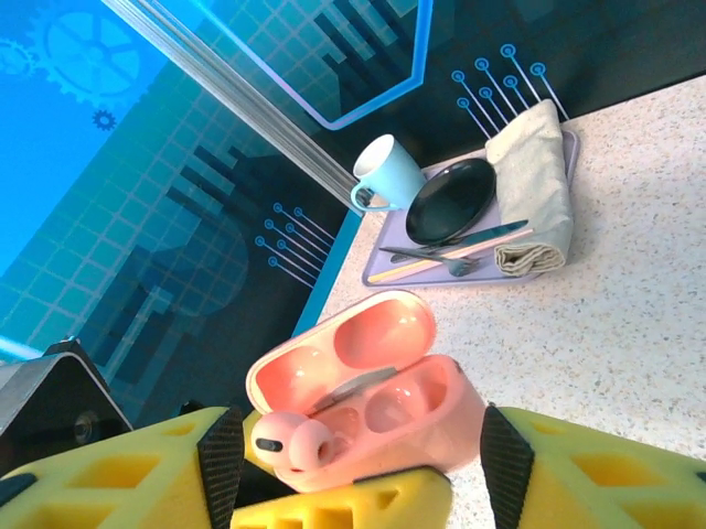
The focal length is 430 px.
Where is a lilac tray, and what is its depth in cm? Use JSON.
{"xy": [393, 236], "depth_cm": 69.1}
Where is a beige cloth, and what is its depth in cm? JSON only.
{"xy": [525, 153], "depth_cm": 53.3}
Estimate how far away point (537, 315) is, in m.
0.438
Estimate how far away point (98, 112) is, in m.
0.625
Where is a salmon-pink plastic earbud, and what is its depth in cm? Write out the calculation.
Location: (295, 441)
Edge pixels: (252, 441), (332, 441)
Size in the image = 332 − 252 = 80 px
Physical size ≈ 2.1 cm
Distance = focal length × physical size ÷ size in the image = 430 × 2.1 ÷ 80 = 11.3 cm
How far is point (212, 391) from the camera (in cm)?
69.3
